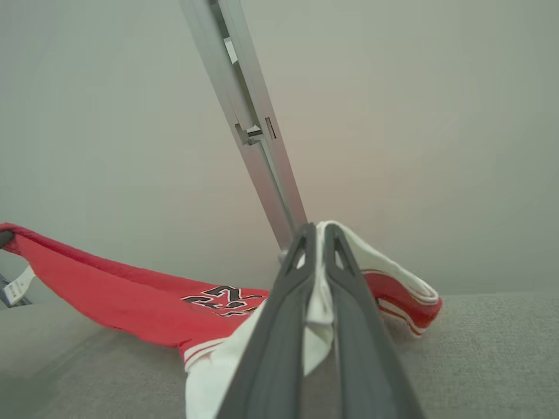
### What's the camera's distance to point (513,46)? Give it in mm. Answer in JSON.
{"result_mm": 324}

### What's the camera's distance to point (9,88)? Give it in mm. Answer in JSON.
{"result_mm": 565}

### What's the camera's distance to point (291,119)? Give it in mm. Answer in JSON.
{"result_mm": 455}

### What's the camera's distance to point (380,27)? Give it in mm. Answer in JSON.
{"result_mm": 360}

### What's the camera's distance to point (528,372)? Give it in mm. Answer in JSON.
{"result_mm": 166}

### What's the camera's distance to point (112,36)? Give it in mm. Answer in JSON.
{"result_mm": 464}

